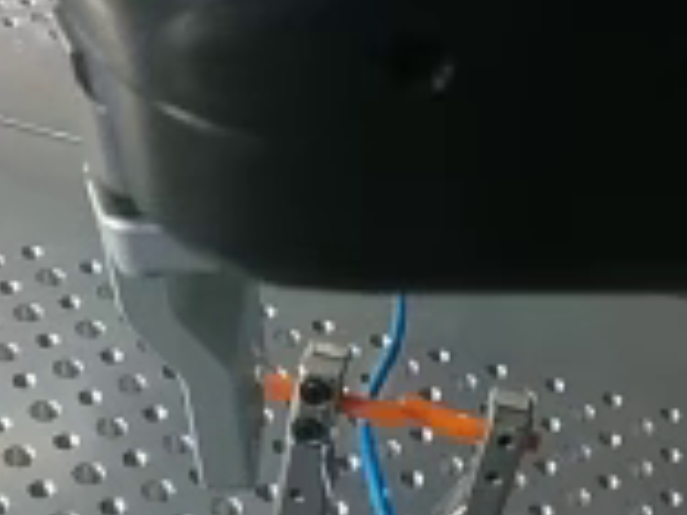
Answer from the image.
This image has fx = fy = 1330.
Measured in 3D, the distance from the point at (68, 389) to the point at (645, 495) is 7.0 in.
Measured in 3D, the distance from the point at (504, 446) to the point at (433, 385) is 10.0 in.
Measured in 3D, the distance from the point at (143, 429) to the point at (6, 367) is 1.8 in.
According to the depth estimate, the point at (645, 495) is 15.9 in from the camera.
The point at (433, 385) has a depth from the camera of 17.0 in.
